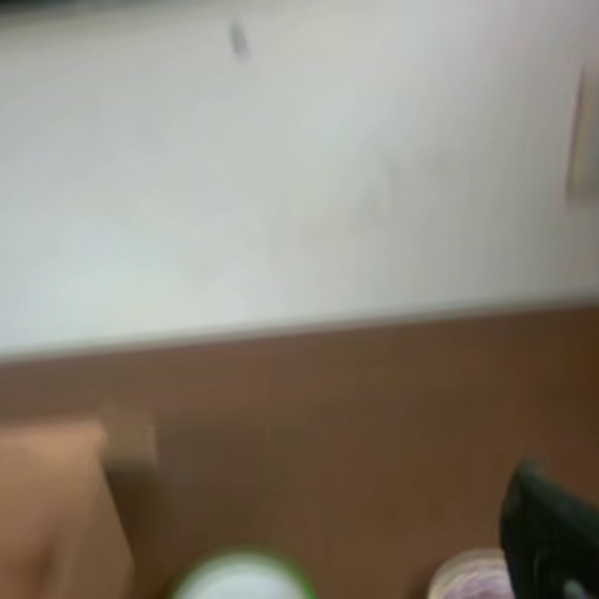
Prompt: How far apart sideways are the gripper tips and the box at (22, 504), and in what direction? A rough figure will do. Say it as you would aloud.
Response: One hundred fifty-two millimetres to the left.

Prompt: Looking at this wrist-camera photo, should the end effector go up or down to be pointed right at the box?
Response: Down.

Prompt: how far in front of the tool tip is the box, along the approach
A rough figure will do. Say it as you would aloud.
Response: Two hundred ten millimetres.

